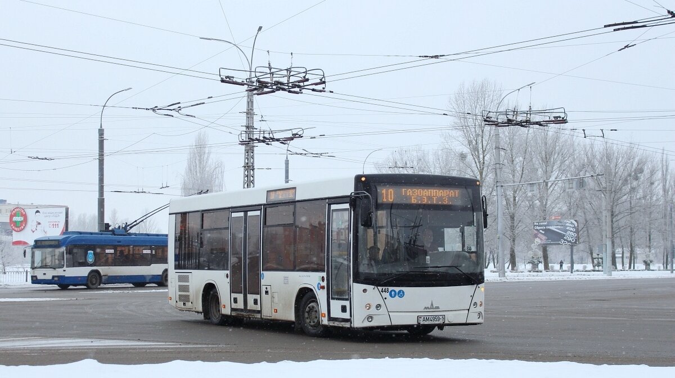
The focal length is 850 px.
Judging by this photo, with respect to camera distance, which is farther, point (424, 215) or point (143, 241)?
point (143, 241)

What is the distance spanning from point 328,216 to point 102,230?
101 ft

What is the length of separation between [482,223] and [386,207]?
1894 mm

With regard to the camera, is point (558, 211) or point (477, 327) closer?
point (477, 327)

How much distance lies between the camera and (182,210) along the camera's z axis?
20.3 meters

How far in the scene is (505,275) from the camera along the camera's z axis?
55.0 m

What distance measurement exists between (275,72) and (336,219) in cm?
1087

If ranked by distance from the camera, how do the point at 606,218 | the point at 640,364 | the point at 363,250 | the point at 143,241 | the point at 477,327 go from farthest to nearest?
the point at 606,218 > the point at 143,241 > the point at 477,327 > the point at 363,250 > the point at 640,364

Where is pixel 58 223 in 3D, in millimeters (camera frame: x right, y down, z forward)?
(-18437, 2284, 56219)

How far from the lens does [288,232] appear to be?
52.7 ft

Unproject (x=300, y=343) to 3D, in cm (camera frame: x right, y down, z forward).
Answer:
(-61, 254, 1400)

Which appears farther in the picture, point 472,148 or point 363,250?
point 472,148

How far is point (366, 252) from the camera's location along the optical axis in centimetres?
1387

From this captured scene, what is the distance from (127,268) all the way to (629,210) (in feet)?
163

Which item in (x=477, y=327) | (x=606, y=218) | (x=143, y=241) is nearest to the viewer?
(x=477, y=327)

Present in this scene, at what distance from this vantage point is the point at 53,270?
41.9 meters

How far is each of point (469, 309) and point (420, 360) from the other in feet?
13.6

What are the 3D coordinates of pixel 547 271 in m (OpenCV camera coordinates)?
(17.21, 6.80, 69.75)

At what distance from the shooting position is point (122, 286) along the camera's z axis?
4747 centimetres

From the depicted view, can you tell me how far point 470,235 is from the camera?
1445 cm

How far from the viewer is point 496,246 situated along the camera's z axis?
7175cm

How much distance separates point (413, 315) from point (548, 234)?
54182mm

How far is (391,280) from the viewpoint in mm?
13773
